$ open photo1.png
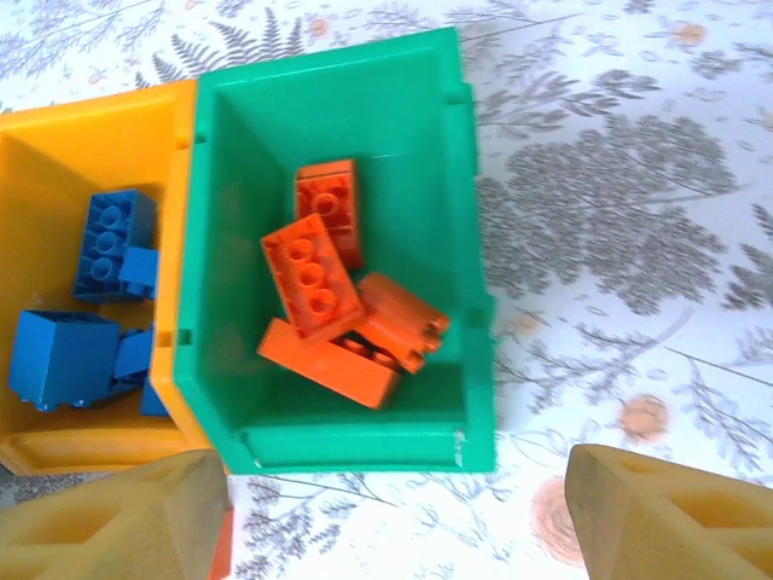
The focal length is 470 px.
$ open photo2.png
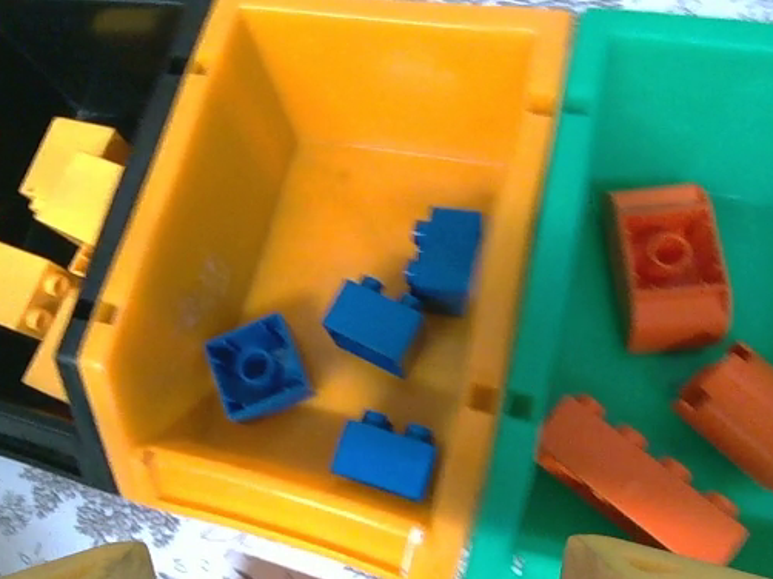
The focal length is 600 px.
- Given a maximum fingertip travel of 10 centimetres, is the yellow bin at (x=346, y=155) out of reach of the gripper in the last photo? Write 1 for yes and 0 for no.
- 1
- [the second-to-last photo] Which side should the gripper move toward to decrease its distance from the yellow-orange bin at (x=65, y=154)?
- left
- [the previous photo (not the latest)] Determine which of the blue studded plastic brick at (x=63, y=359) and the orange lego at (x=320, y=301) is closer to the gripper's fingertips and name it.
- the orange lego
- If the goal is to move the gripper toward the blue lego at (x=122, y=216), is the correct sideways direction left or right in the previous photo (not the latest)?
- left
